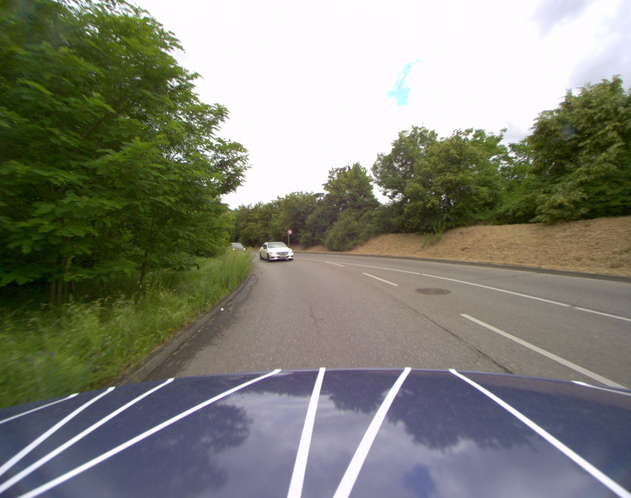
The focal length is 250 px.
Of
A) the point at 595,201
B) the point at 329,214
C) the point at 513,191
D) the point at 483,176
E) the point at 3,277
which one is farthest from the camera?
the point at 329,214

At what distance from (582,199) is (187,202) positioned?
603 inches

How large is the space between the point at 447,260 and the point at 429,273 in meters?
3.27

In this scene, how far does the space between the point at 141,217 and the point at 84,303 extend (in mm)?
3647

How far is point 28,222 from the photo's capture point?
3.89 m

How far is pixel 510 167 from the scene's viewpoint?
59.8ft

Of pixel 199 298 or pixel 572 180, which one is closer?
pixel 199 298

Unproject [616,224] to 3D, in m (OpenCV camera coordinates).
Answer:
(12.00, -0.99, 9.62)

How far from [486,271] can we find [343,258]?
9.82m

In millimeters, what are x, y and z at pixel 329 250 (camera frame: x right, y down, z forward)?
(1620, 194, 26990)

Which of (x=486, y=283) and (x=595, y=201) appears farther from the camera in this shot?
(x=595, y=201)

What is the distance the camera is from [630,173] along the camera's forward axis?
9941mm

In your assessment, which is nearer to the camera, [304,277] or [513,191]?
[304,277]

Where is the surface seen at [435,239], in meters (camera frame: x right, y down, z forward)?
(8.05, -0.61, 16.65)

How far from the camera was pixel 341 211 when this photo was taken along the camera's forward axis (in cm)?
2846

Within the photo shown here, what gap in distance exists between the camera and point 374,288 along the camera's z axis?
7887 mm

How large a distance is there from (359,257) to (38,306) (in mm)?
16549

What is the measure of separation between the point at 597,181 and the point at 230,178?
15.5 meters

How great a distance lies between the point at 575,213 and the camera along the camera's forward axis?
11013mm

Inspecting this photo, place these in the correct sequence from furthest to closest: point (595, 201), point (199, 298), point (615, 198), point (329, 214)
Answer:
1. point (329, 214)
2. point (595, 201)
3. point (615, 198)
4. point (199, 298)

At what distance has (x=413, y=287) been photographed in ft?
25.4

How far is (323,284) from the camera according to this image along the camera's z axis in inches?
356

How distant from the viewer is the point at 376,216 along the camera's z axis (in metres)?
25.0
